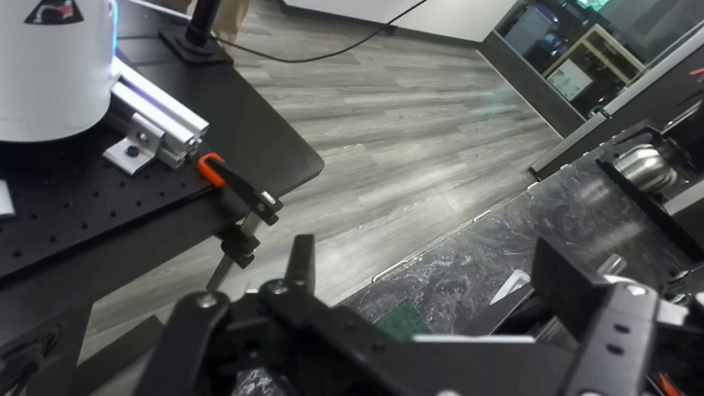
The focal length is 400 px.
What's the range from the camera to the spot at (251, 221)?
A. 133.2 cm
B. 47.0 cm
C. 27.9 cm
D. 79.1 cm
B

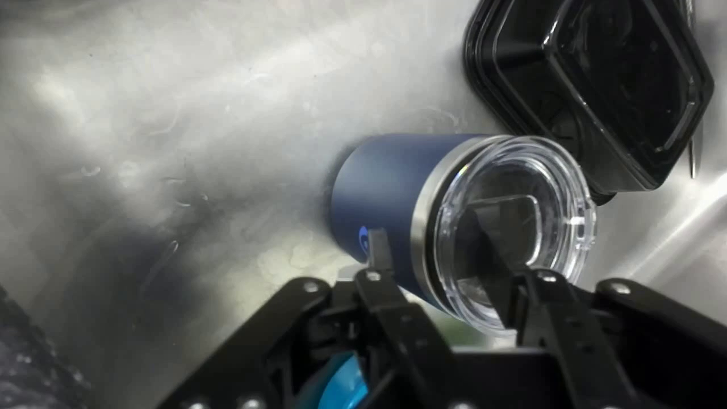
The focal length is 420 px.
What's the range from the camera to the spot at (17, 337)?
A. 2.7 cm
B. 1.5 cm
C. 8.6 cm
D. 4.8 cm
C

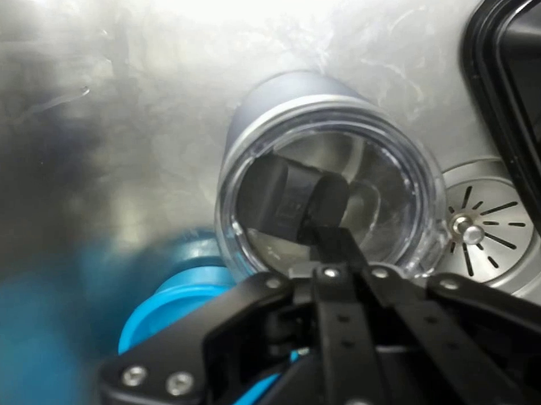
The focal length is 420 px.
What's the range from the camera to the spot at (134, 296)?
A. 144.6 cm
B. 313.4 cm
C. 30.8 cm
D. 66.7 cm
C

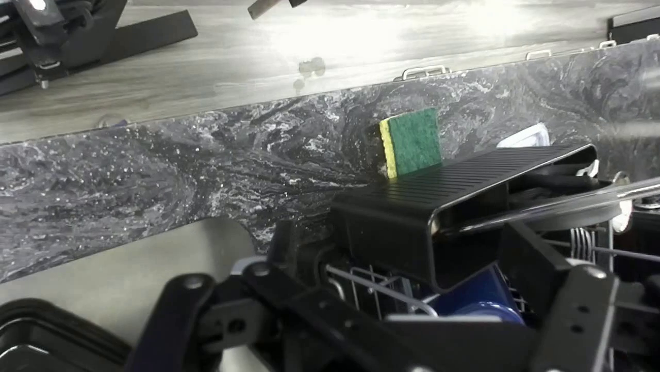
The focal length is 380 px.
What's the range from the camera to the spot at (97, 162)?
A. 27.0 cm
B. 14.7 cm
A

